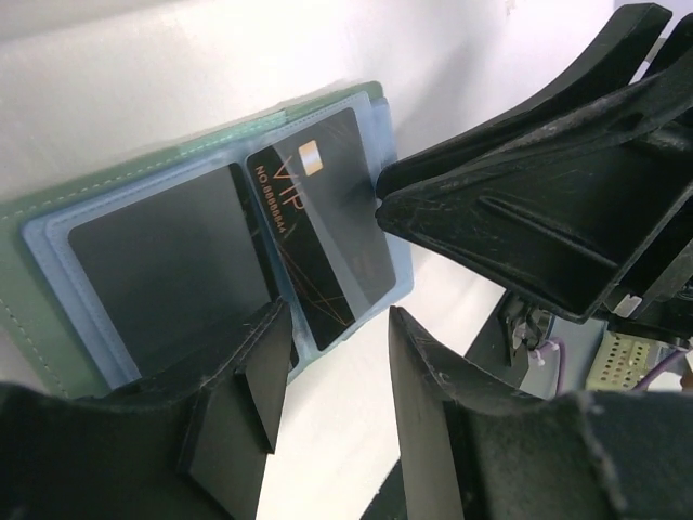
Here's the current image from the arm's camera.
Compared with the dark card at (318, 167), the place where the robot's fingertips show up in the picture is lower.
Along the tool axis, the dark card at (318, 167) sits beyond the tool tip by 0.05 m.
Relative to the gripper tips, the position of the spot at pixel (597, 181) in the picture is higher.
